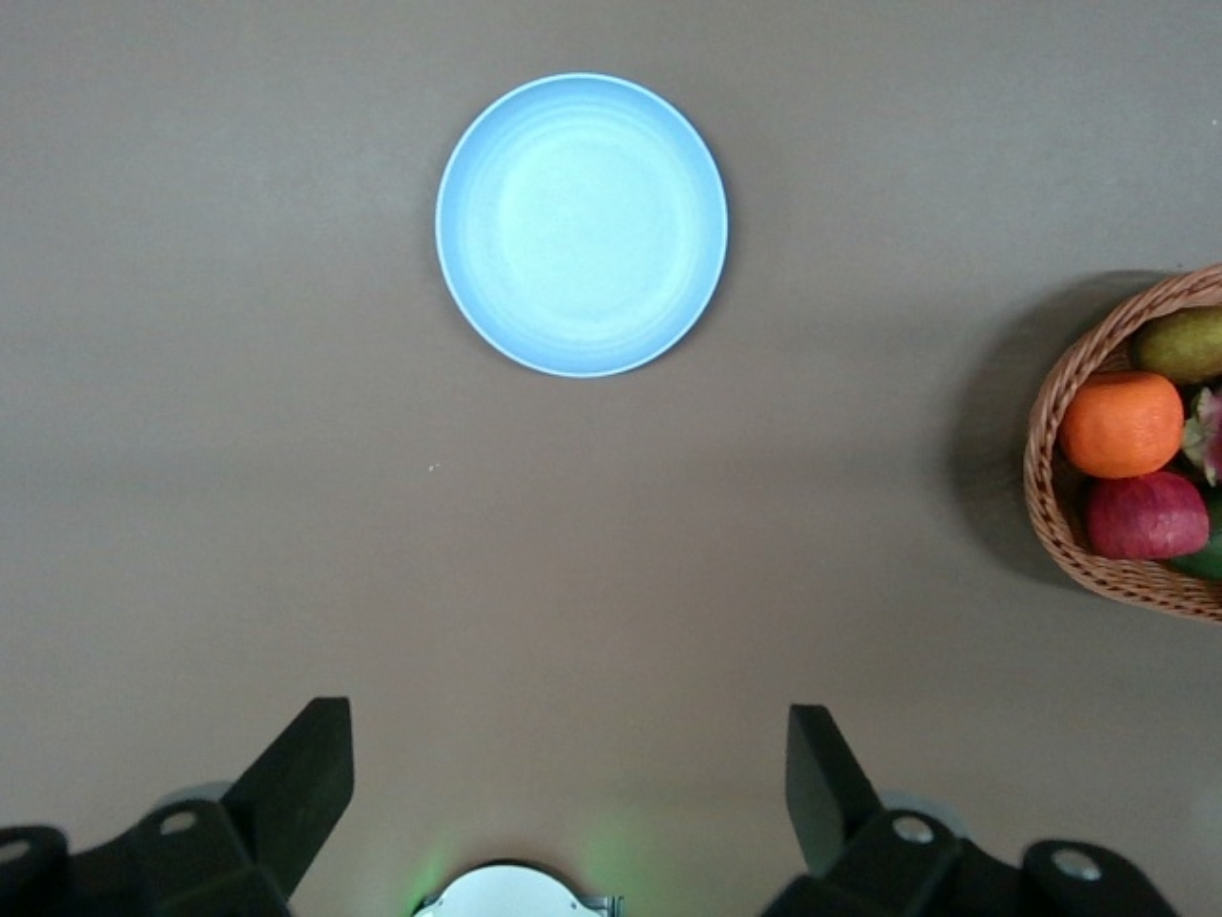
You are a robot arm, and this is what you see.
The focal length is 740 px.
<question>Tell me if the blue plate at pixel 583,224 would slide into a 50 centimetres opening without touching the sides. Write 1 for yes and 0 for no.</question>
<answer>1</answer>
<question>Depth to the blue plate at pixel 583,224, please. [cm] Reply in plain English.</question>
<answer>The depth of the blue plate at pixel 583,224 is 52.2 centimetres.</answer>
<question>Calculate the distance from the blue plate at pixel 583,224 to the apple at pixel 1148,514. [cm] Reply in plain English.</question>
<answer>The straight-line distance between the blue plate at pixel 583,224 and the apple at pixel 1148,514 is 43.3 centimetres.</answer>
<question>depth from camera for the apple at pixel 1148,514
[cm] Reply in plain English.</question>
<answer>Along the camera's viewing axis, the apple at pixel 1148,514 is 49.3 centimetres out.</answer>
